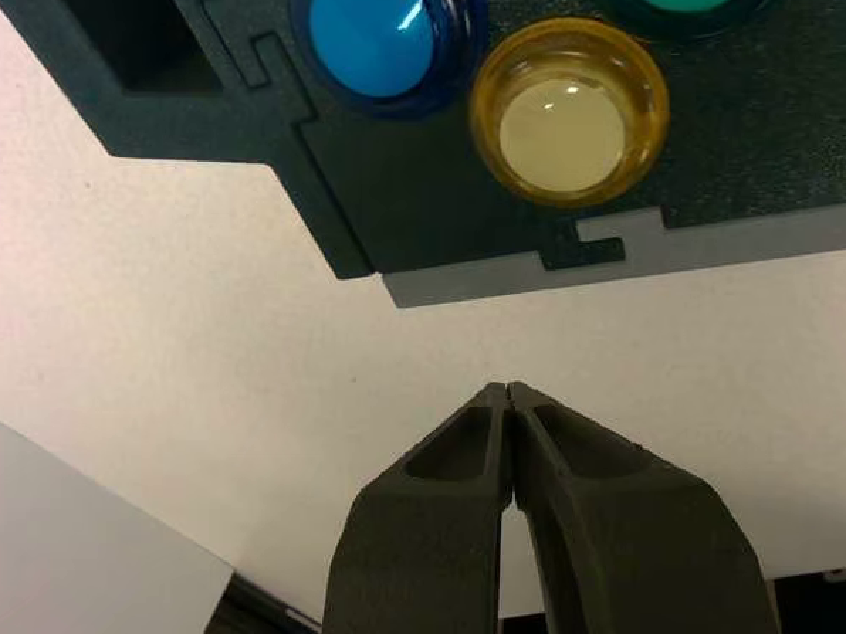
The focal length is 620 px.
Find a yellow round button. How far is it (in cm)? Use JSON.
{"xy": [568, 98], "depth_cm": 10.1}
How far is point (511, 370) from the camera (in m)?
0.282
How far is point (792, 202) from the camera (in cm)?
10.8
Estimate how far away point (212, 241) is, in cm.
26.9
